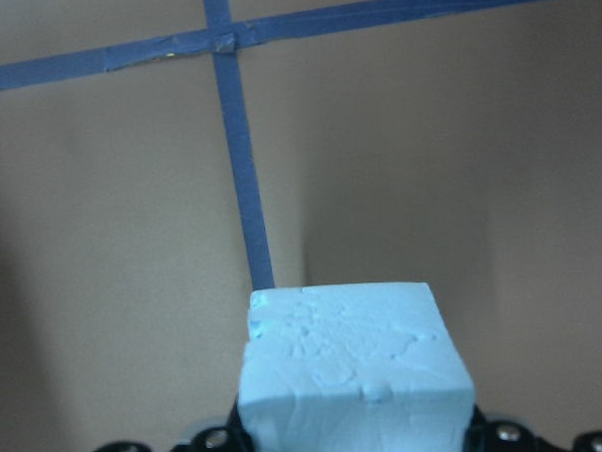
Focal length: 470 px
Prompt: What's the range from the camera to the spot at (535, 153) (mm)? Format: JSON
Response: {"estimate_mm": 192}

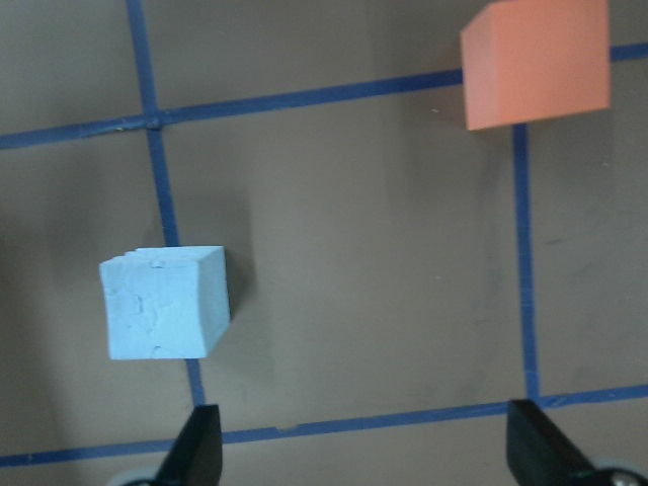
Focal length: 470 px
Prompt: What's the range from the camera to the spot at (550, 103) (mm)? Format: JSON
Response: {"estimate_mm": 249}

